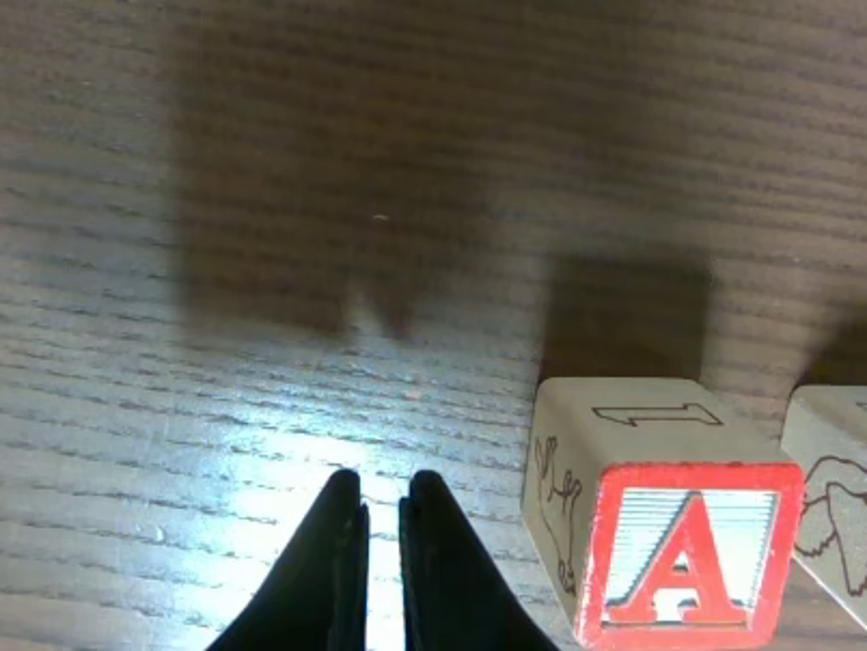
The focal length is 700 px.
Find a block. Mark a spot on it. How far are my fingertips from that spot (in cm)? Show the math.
Where the fingertips would meet: at (371, 512), depth ≈ 9.5 cm
Block: at (663, 492), depth ≈ 9.4 cm
Ahead = object depth - fingertip depth = 9.4 - 9.5 = -0.1 cm
Right of the fingertips ≈ 4.0 cm
Down from the fingertips ≈ -0.3 cm
Straight-line distance = √(ahead² + right² + down²) = √((-0.1)² + 4.0² + (-0.3)²) = 4.0 cm
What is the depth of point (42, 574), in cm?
12.4
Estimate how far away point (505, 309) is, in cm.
11.9
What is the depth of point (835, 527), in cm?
11.3
